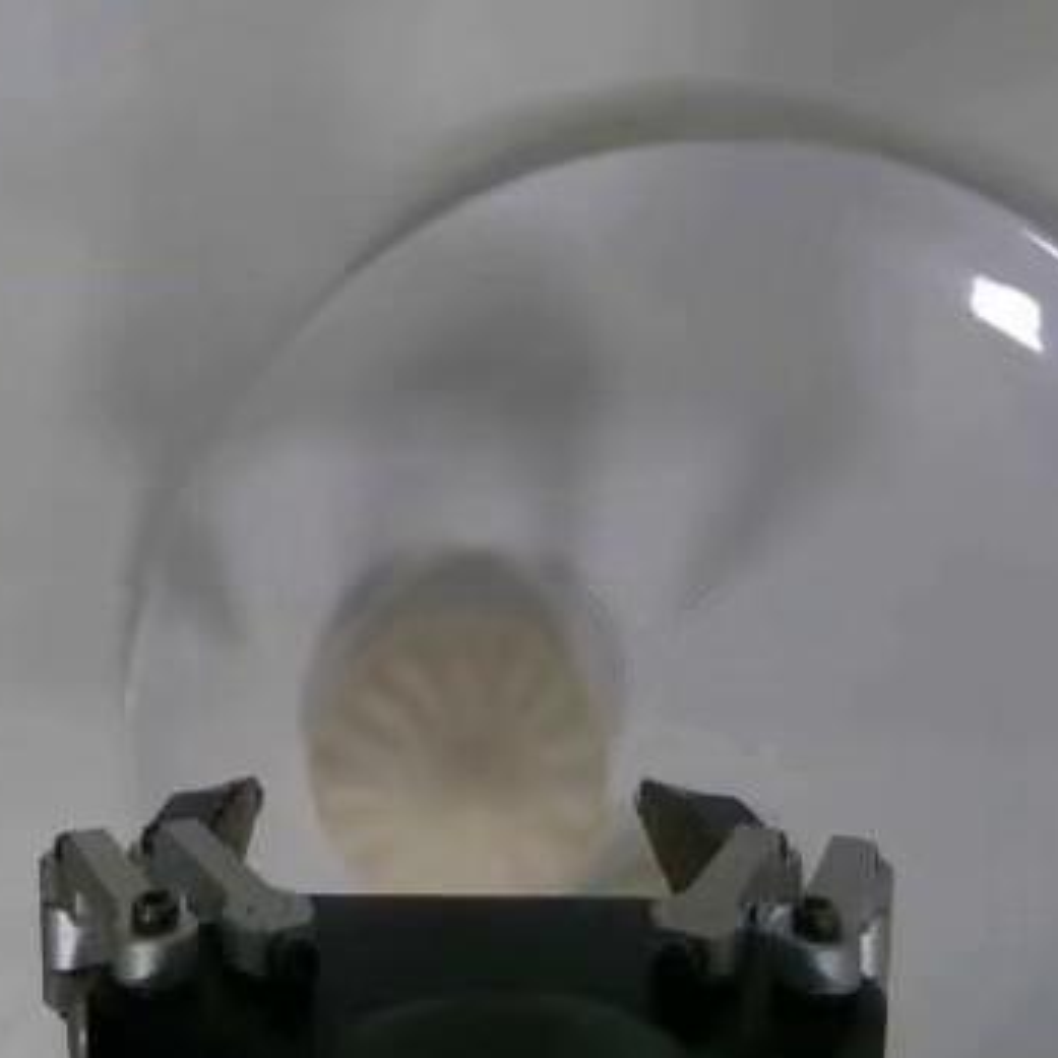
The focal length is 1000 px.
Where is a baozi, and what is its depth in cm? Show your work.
Pixel: (464, 708)
Edge pixels: (306, 724), (605, 724)
Size in the image = 605 - 306 = 299 px
True size ≈ 8.5 cm
Distance = focal length · true size / size in the image = 1000 · 8.5 / 299 = 28.4 cm
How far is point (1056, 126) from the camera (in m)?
0.279
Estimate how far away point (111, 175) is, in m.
0.273
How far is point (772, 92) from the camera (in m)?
0.276
